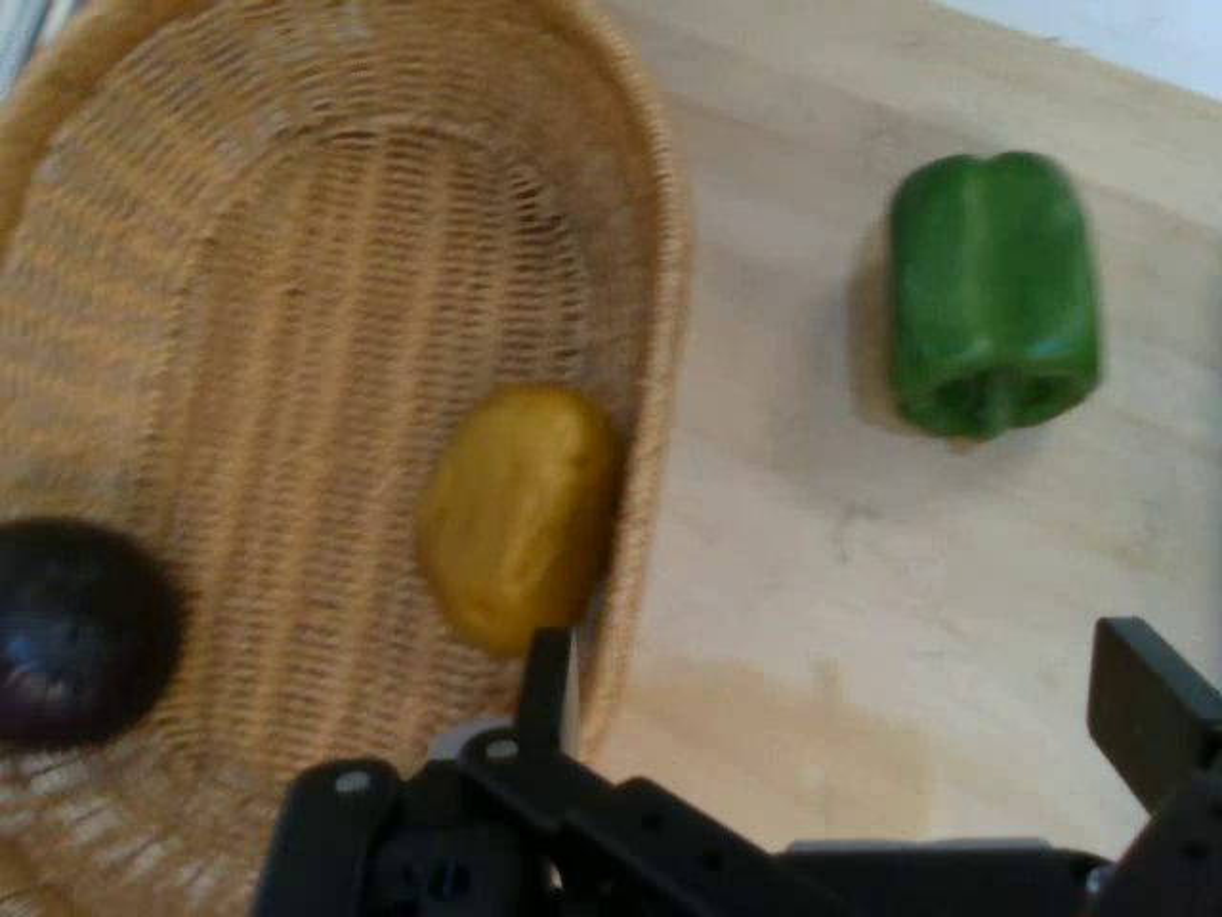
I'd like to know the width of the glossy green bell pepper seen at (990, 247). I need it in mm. 57
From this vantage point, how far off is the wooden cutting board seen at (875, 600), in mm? 394
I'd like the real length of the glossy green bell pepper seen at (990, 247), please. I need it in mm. 85
